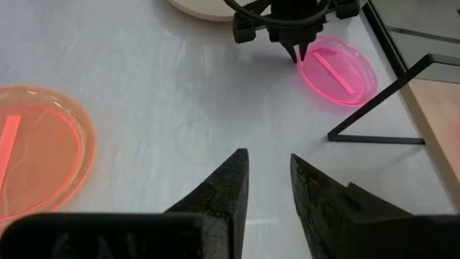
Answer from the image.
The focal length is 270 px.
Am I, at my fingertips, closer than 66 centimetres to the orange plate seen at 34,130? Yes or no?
Yes
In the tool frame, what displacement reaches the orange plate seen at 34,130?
Left: 23.2 centimetres, then down: 6.2 centimetres, then forward: 16.4 centimetres
